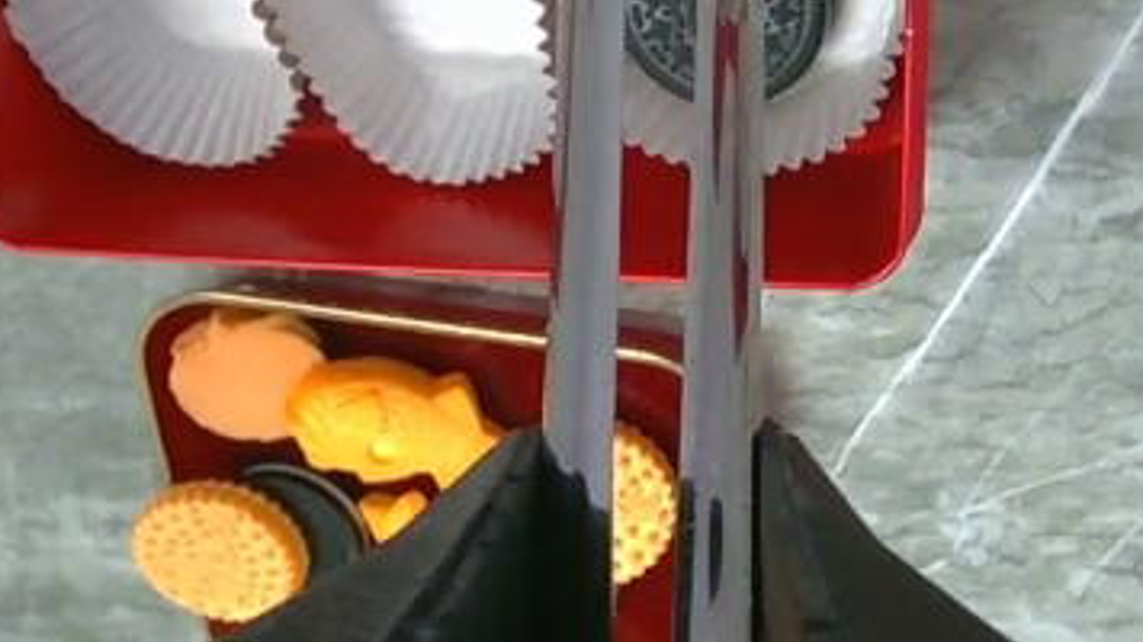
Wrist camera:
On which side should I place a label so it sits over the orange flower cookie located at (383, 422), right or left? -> left
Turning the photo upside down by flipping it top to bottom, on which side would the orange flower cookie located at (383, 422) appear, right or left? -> left
